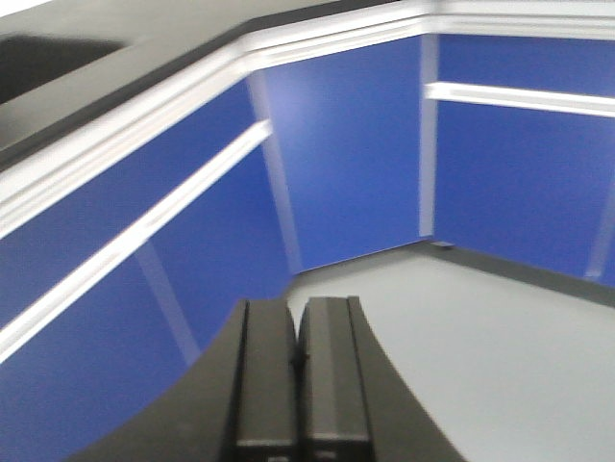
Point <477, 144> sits 109 cm from the camera.
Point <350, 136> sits 109 cm from the camera.
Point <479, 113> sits 104 cm from the camera.
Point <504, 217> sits 118 cm from the camera.
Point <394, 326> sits 123 cm from the camera.
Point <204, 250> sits 94 cm from the camera.
